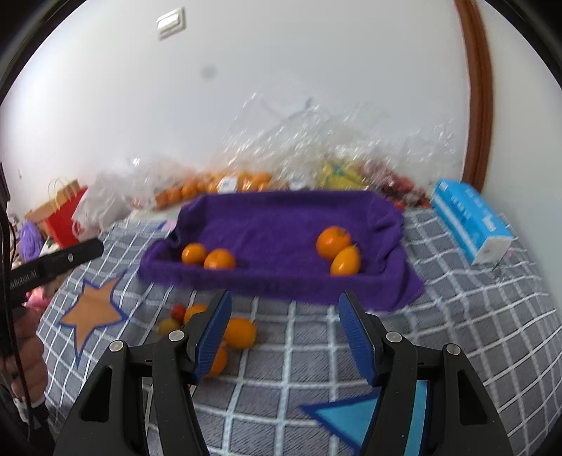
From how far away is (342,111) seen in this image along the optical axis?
16.75 inches

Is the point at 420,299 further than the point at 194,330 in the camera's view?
Yes

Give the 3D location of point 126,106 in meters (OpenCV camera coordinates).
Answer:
(-0.484, -0.405, 0.431)

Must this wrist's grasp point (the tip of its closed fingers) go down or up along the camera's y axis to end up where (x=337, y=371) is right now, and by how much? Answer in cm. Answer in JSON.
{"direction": "down", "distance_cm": 8.3}

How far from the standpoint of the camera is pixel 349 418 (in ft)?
0.408

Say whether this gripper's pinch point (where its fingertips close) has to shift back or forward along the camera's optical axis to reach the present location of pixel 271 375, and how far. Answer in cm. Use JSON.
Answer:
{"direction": "forward", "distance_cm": 4.0}

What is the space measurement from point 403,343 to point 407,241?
10.55 inches

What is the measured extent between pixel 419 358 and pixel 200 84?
0.611 metres

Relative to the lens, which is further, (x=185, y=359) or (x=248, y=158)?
(x=248, y=158)

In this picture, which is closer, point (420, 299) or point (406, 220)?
point (420, 299)

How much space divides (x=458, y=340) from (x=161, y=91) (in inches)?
30.21

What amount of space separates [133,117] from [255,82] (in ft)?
1.288

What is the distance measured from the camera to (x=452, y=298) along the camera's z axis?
18.9 cm

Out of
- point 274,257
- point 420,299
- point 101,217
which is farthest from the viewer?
point 101,217

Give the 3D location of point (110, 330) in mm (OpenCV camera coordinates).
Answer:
(-236, 123, 200)

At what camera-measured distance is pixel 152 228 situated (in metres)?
0.399

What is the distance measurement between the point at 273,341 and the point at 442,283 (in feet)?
0.699

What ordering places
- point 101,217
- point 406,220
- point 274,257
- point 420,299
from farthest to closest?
1. point 101,217
2. point 406,220
3. point 274,257
4. point 420,299

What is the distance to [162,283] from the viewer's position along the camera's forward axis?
26.8 centimetres

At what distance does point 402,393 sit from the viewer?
0.044 m

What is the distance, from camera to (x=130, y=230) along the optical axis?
39.7 centimetres

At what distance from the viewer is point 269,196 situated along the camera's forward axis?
390 mm

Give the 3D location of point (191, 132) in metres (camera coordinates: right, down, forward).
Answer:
(-0.247, -0.284, 0.485)

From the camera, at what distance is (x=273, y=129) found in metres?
0.434

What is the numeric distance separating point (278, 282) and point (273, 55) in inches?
18.94

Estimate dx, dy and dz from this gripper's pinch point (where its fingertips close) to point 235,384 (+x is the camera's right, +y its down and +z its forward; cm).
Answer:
(-4.6, 9.7, 3.3)

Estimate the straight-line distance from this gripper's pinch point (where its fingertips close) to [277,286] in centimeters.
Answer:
10.2
